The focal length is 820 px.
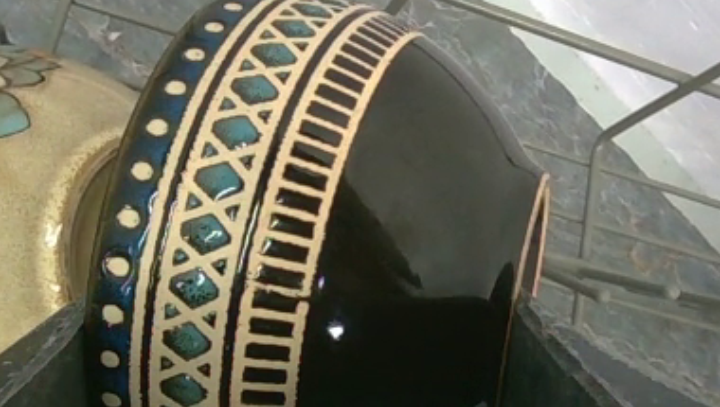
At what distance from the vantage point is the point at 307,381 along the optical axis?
0.392 ft

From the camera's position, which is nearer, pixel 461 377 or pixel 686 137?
pixel 461 377

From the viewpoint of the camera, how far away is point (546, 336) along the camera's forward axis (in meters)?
0.12

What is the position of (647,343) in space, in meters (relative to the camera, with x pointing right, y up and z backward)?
(0.130, -0.064, -0.378)

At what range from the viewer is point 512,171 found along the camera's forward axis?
0.468ft

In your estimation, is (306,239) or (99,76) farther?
(99,76)

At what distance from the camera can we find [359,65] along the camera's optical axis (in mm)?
130

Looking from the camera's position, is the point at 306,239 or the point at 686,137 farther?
the point at 686,137

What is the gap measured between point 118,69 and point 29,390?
25.5 centimetres

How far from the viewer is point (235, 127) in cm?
12.1

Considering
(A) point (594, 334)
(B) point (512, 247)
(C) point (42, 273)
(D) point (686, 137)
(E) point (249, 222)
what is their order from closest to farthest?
(E) point (249, 222), (B) point (512, 247), (C) point (42, 273), (A) point (594, 334), (D) point (686, 137)

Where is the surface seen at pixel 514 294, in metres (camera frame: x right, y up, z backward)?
(0.026, -0.015, -0.139)

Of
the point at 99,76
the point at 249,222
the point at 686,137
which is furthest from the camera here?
the point at 686,137

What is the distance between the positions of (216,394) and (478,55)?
0.987 ft

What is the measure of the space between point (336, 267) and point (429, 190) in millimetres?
21

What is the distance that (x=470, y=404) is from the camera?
5.30 inches

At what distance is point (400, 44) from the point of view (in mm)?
138

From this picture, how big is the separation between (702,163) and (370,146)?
0.34 meters

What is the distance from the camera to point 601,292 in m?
0.37

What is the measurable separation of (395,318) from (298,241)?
0.02 meters

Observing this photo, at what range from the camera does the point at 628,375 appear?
10.4 cm

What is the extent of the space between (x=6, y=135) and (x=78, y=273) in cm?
3.5

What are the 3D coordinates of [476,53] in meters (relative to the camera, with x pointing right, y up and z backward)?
(0.055, 0.071, -0.392)
